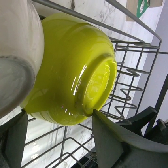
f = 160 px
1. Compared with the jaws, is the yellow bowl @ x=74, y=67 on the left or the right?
right
